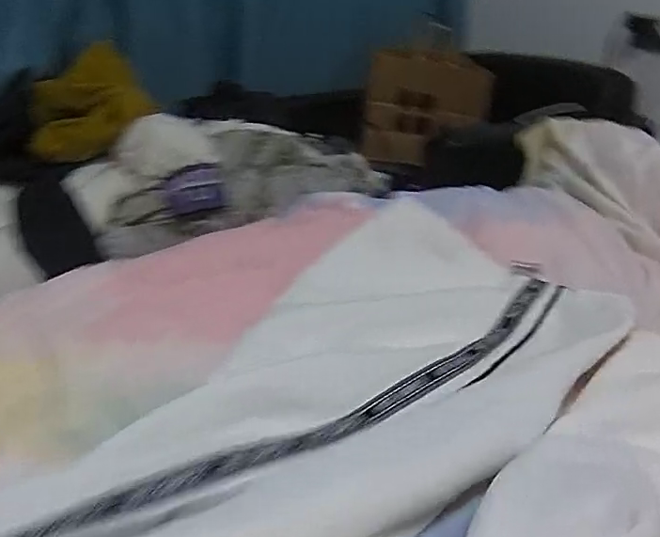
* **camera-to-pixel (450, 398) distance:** 17 inches.
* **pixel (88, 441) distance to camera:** 16 inches.
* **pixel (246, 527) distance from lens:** 13 inches.
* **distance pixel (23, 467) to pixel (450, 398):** 11 inches.
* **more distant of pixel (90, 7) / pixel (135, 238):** Pixel (90, 7).
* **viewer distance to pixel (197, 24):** 65 inches.
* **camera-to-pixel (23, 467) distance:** 15 inches.
